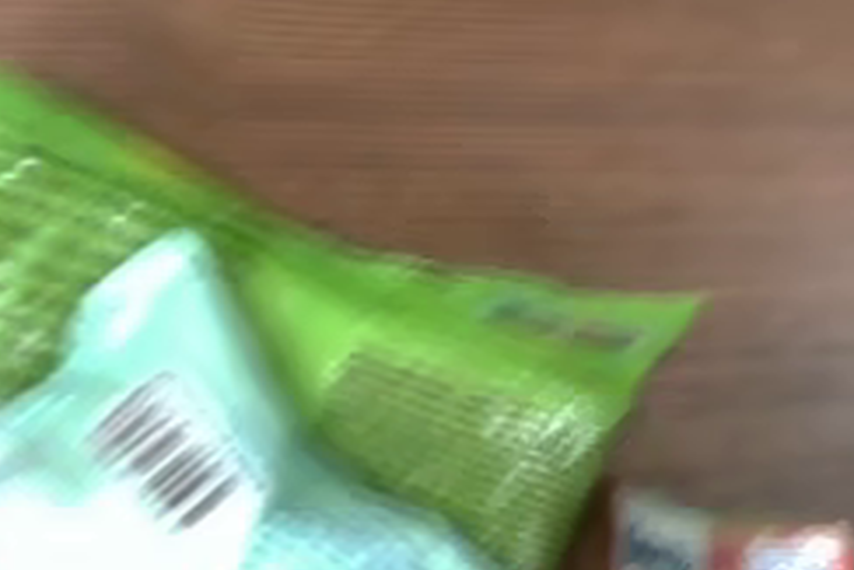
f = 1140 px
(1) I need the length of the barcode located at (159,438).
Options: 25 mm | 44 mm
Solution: 25 mm
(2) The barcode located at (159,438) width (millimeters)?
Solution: 15 mm
